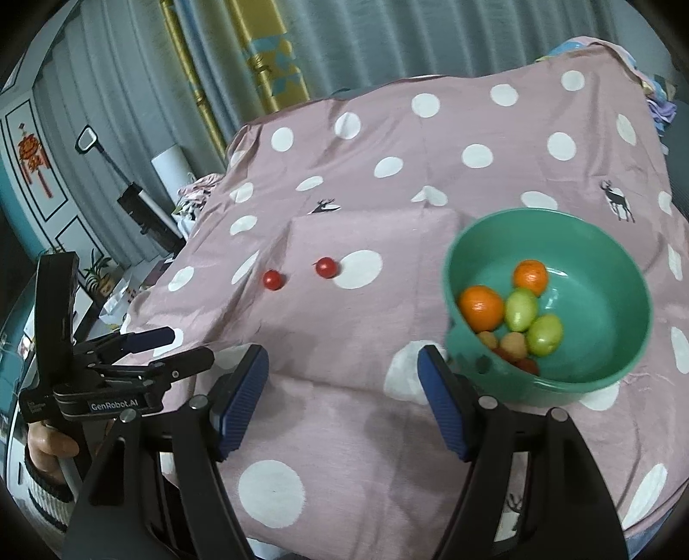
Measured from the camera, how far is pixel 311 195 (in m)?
0.565

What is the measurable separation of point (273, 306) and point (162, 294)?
1.001 feet

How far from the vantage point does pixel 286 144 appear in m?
0.639

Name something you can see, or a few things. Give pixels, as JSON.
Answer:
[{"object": "green bowl", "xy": [603, 241]}]

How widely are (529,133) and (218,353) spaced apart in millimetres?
682

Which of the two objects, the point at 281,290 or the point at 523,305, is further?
the point at 281,290

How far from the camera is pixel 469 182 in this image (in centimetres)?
43.1

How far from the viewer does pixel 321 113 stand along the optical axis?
0.575 m

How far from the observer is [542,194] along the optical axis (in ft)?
1.152

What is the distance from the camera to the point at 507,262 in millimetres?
258

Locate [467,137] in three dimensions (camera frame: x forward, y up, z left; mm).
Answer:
(475, 317, -267)

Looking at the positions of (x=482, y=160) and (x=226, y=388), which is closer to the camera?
(x=226, y=388)

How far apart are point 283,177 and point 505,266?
1.950 feet

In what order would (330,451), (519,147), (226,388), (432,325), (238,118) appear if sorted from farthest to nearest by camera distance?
(238,118)
(519,147)
(432,325)
(330,451)
(226,388)

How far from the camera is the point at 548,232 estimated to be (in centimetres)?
22.5

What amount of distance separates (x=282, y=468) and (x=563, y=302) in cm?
32.4

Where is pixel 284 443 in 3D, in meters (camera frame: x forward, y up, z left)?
(0.199, -0.144, 0.055)

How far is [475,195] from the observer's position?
1.311ft
